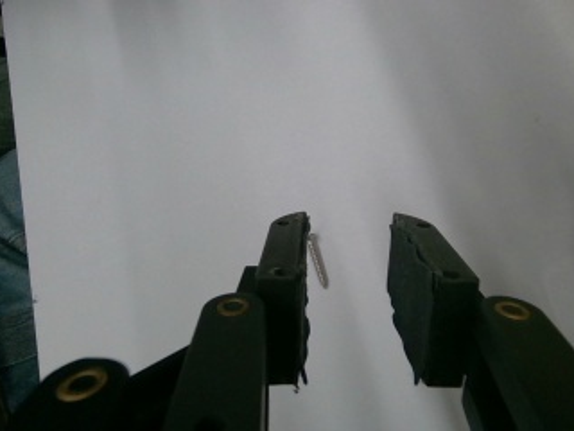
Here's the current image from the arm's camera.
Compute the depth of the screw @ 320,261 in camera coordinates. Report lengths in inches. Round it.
7 inches
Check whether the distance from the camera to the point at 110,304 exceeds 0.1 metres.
Yep
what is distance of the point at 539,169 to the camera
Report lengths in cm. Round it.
16 centimetres
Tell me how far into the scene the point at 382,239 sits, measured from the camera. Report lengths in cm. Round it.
17 centimetres
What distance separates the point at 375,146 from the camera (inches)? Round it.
7 inches
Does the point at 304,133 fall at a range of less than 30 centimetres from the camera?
Yep
